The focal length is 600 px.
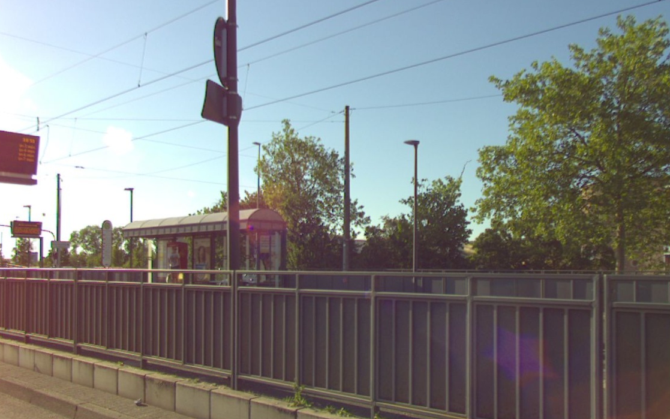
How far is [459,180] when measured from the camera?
35.0 metres

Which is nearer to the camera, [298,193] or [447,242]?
[447,242]

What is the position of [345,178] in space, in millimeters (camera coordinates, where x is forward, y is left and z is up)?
(43565, -742, 2119)

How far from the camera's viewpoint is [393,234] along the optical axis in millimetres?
37760

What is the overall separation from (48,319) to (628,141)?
25309mm

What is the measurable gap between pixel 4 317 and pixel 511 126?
25835 millimetres

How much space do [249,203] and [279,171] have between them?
252 inches

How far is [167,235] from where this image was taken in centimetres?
2307

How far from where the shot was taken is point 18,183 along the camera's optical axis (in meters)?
11.7

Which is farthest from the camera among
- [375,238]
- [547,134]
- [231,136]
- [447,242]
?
[375,238]

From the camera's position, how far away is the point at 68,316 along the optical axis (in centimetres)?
669

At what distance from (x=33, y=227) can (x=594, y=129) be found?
100.0 ft

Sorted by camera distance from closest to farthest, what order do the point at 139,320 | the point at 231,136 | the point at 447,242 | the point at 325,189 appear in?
the point at 231,136 < the point at 139,320 < the point at 447,242 < the point at 325,189

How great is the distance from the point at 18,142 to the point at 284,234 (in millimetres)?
10775

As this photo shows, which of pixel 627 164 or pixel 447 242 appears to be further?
pixel 447 242

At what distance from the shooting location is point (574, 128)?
27988 mm

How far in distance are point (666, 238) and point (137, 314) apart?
1188 inches

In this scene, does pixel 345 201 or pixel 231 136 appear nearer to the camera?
pixel 231 136

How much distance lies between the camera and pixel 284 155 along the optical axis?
44.2m

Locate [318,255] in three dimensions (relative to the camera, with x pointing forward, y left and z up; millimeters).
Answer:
(39802, 1111, -3006)

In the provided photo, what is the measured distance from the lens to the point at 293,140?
4206cm

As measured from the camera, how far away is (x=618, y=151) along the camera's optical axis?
26.0 metres

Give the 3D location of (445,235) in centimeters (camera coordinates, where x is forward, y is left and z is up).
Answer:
(3580, -651, -155)
